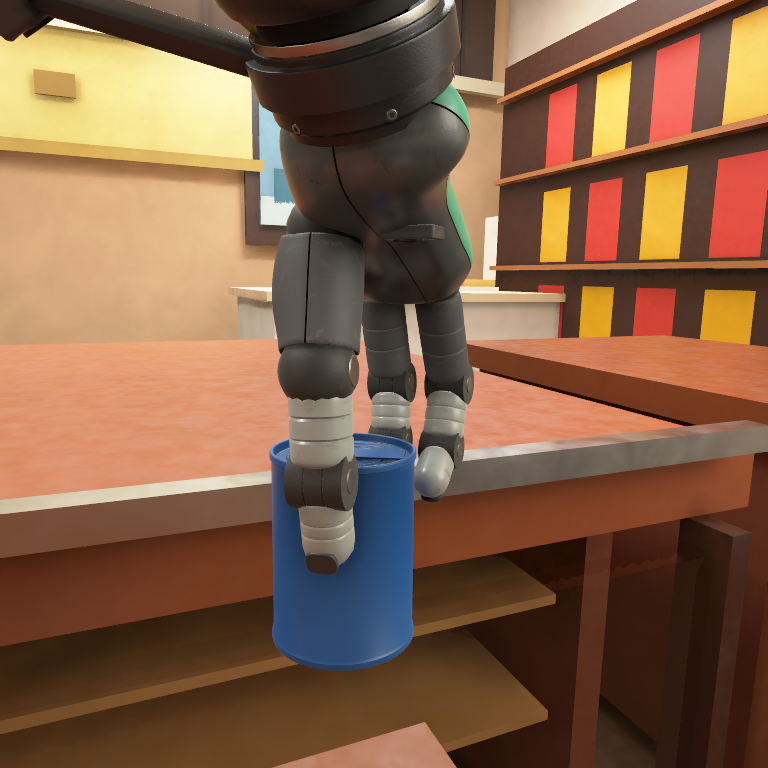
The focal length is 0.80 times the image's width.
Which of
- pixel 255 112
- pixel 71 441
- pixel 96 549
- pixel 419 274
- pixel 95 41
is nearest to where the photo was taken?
pixel 419 274

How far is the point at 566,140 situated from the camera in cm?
383.5

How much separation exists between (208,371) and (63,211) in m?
3.544

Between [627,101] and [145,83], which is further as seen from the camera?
[145,83]

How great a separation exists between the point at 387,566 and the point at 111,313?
454.6cm

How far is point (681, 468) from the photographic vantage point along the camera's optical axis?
2.378ft

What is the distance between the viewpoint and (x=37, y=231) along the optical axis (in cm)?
409.6

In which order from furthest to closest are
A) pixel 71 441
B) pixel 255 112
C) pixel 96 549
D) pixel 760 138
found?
pixel 255 112 > pixel 760 138 > pixel 71 441 > pixel 96 549

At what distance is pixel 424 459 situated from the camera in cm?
32.2

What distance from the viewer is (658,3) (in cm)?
315.6

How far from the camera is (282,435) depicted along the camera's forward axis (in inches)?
30.56

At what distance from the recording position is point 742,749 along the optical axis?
1.256 m

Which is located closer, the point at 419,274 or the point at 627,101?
the point at 419,274

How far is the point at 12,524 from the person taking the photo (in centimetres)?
40.8

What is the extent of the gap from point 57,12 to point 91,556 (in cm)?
40.2

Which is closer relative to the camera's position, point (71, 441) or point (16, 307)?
point (71, 441)

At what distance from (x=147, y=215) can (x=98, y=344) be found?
116.06 inches

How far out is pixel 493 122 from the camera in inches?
208.44

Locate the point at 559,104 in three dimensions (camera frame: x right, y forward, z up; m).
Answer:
(1.096, 3.877, 1.746)

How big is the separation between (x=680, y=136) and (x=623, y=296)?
856 mm

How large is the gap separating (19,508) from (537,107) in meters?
4.308

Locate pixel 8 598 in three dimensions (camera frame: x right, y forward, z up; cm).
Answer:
(-27.9, 46.0, -15.9)

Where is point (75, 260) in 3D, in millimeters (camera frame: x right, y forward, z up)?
(-2093, 4211, 838)
